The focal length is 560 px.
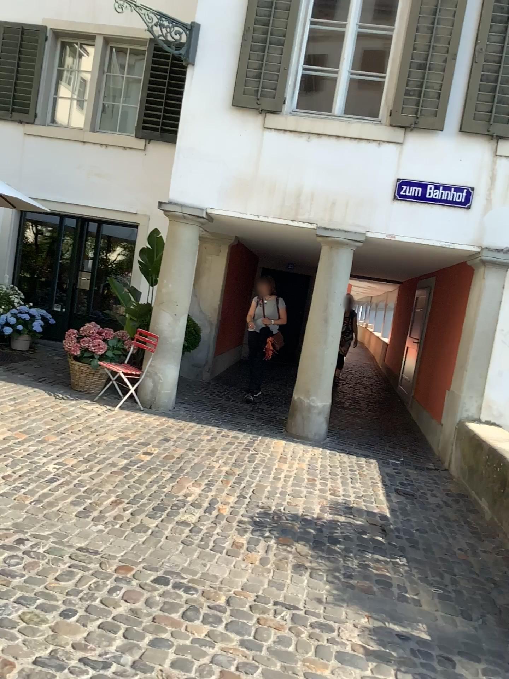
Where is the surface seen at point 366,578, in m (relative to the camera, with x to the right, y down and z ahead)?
(0.63, 1.37, 3.21)

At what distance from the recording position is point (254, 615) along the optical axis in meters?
2.61

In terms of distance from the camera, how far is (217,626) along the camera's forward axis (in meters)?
2.47

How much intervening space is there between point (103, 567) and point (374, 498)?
2.48 m

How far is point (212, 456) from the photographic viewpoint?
16.2ft

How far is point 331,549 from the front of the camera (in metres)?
3.51

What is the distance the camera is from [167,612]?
2496mm

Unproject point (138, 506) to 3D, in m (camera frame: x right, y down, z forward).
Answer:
(-0.75, 1.07, 3.57)

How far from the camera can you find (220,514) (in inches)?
146

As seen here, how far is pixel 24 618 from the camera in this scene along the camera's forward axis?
7.49 ft

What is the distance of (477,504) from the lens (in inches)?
190

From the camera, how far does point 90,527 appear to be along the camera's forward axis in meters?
3.16

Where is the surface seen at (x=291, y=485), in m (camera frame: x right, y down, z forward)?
(0.29, 1.19, 4.54)

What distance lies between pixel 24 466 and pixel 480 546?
3.25 m

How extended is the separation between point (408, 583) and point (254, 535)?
94 cm
